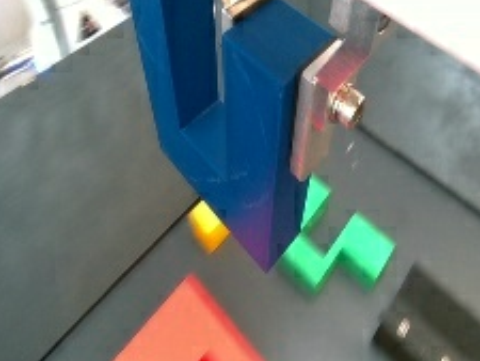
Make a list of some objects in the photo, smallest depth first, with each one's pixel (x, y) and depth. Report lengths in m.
1. green block: [361, 248], 0.425 m
2. yellow block: [203, 223], 0.436 m

